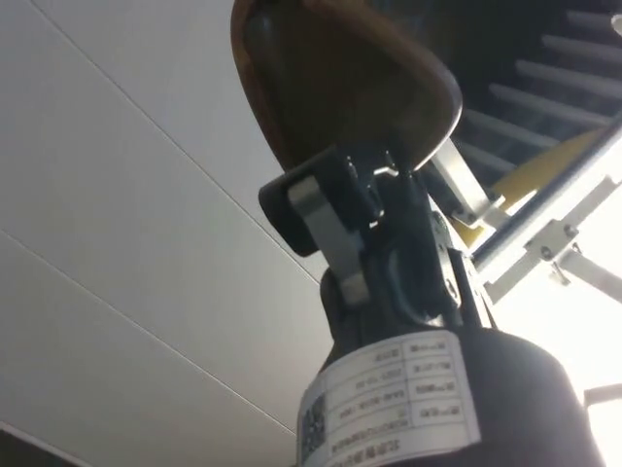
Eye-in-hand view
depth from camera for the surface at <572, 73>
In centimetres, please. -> The depth is 286 centimetres.
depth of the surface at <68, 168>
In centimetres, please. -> Roughly 128 centimetres.
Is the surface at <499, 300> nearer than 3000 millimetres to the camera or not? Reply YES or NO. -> YES
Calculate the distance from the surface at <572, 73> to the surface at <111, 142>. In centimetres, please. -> I'd say 237 centimetres.
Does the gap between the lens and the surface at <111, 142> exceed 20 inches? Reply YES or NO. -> YES
